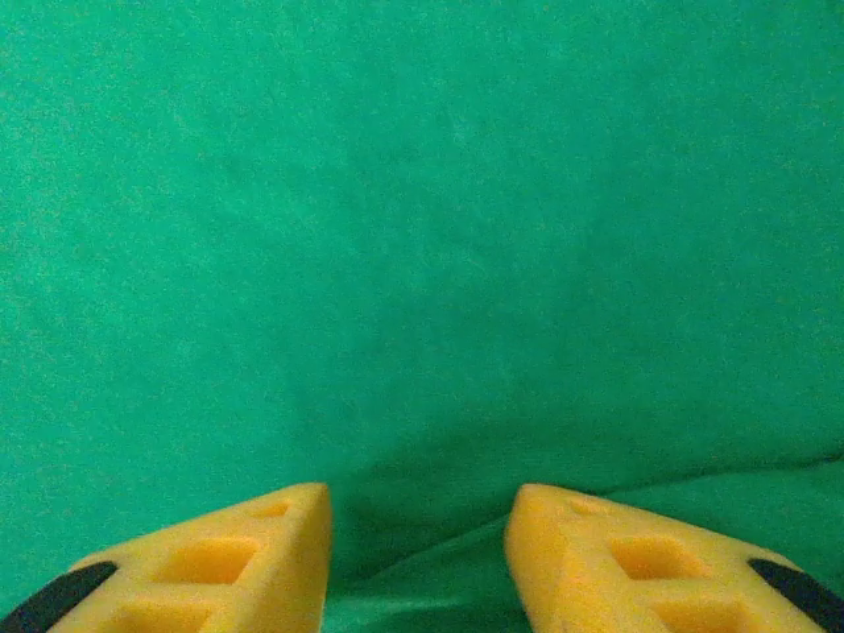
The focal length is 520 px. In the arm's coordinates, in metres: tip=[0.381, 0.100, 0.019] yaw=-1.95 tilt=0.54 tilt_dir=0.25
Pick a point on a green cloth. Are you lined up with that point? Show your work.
Green cloth: at (426, 257)
Going straight down, the gripper lands at: (432, 502)
Gap right in the picture ≈ -0.001 m
Gap up in the picture ≈ 0.045 m
Picture right, in the arm's axes = (cos(yaw), sin(yaw)) = (cos(-1.95), sin(-1.95)) = (-0.370, -0.929)
Picture up, in the arm's axes = (-sin(yaw), cos(yaw)) = (0.929, -0.370)
Move = gap right · picture right + gap up · picture up = -0.001 · (-0.370, -0.929) + 0.045 · (0.929, -0.370) = (0.042, -0.016) m
Target = tip + move = (0.381, 0.100) + (0.042, -0.016) = (0.423, 0.084) m
Length of the move = √(0.042² + (-0.016)²) = 0.045 m
Lined up (within 0.02 m)? 0.045 ≥ 0.02, so no
